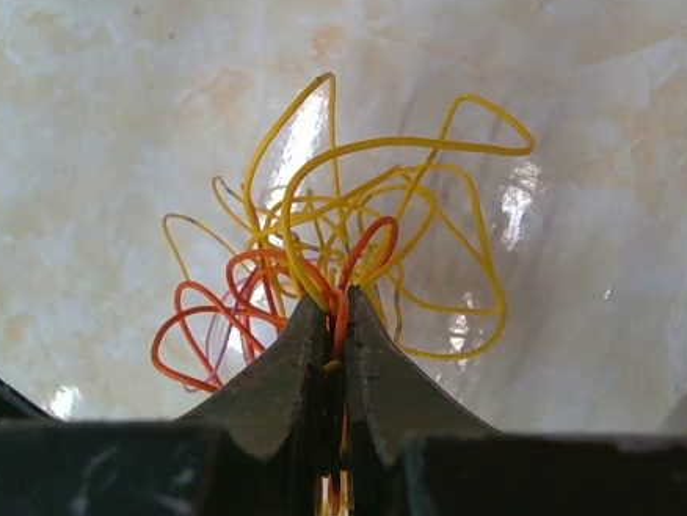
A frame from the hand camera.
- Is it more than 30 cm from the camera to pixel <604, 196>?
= No.
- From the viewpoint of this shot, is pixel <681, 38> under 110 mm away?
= No.
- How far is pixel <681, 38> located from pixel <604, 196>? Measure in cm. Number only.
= 5.3
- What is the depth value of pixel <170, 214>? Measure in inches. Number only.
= 10.5
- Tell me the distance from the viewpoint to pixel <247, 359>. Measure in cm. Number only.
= 25.5
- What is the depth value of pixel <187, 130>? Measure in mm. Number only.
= 260
